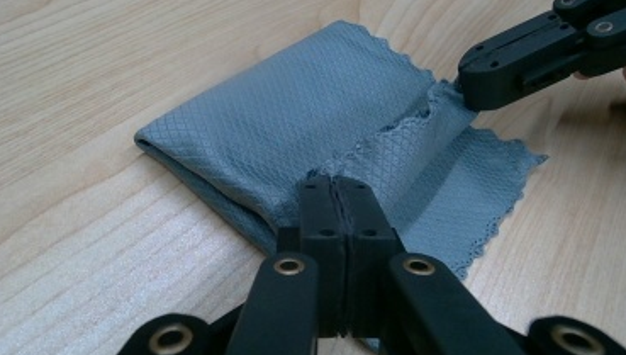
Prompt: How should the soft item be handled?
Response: Pinch an edge and fold gently.

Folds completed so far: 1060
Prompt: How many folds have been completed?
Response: So far, 1060 folds have been completed.

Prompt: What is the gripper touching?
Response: The gripper is pinching the edge of a blue-grey cloth.

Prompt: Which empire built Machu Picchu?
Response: Machu Picchu was built by the Inca Empire.

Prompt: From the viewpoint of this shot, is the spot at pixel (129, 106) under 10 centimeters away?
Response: No.

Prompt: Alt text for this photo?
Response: Two black robotic grippers fold a blue-grey cloth on a light wooden surface.

